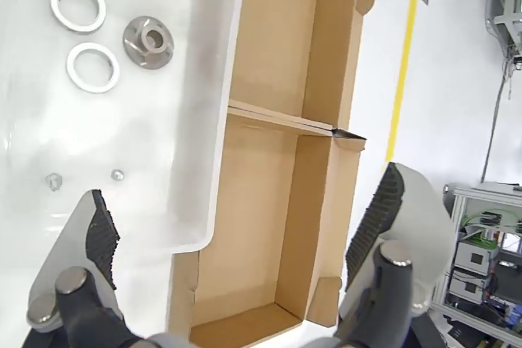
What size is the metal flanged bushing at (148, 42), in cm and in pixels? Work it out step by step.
Actual size ≈ 5.2 cm
Edge pixels: (131, 59), (165, 26)
Size in the image = sqrt((165 - 131)^2 + (59 - 26)^2) = 47 px
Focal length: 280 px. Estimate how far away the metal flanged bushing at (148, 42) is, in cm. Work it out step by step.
Distance = focal length * actual size / size in the image = 280 * 5.2 / 47 = 31.0 cm
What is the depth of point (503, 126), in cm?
334.9
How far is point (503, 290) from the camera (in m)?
2.535
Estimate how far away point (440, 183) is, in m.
2.525
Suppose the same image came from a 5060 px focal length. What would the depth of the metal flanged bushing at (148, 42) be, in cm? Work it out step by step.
Distance = focal length * actual size / size in the image = 5060 * 5.2 / 47 = 559.8 cm
